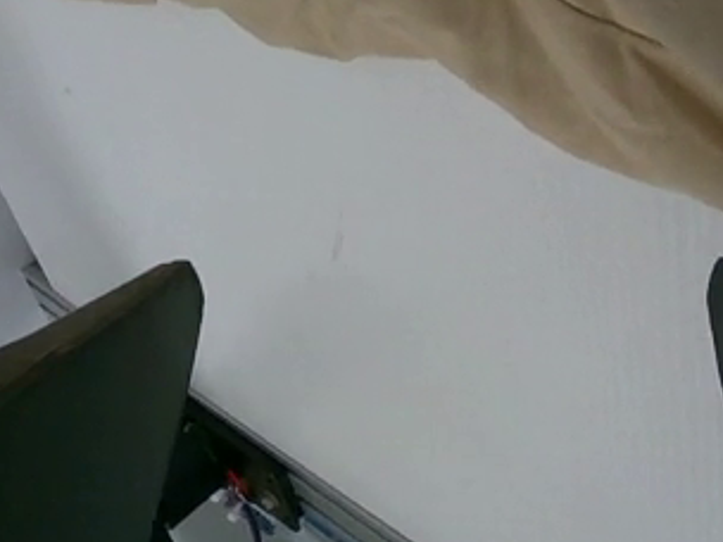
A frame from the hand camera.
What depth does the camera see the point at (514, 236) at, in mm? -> The point at (514, 236) sits about 317 millimetres away.
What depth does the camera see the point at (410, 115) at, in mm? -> The point at (410, 115) sits about 321 millimetres away.
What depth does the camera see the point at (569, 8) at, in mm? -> The point at (569, 8) sits about 205 millimetres away.
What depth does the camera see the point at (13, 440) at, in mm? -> The point at (13, 440) sits about 95 millimetres away.
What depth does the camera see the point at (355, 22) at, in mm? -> The point at (355, 22) sits about 268 millimetres away.
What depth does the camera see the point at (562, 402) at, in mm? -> The point at (562, 402) sits about 356 millimetres away.
